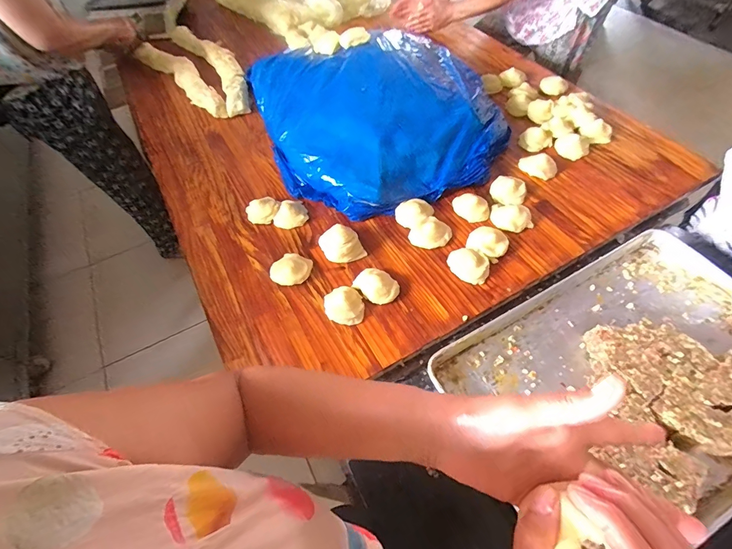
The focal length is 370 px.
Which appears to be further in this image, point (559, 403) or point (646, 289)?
point (646, 289)

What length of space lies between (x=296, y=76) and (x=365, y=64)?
0.199 metres

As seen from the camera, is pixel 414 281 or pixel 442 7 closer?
pixel 414 281

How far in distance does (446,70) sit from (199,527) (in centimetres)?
114.7

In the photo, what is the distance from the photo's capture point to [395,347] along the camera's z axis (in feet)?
2.294

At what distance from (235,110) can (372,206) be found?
0.611 meters

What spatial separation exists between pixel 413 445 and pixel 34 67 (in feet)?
4.433

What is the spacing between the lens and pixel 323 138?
3.003 feet

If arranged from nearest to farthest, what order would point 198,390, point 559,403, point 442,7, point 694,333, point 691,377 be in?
point 559,403 < point 198,390 < point 691,377 < point 694,333 < point 442,7

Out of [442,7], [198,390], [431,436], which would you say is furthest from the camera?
[442,7]

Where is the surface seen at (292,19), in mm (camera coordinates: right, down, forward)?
(-286, -991, 1442)

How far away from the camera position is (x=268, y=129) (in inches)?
40.60

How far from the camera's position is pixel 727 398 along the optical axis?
23.45 inches

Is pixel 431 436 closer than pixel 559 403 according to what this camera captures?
No

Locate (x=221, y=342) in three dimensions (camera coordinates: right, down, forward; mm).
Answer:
(-289, 135, 739)

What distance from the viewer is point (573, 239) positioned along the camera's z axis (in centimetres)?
81.5

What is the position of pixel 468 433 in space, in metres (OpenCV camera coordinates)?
(0.066, 0.104, 0.242)

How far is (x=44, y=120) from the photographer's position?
44.72 inches

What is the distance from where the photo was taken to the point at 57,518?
168mm

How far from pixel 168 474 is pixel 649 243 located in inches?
37.40

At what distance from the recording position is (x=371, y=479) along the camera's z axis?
627mm

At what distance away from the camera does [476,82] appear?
1046mm

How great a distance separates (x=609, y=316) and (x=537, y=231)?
0.224 meters
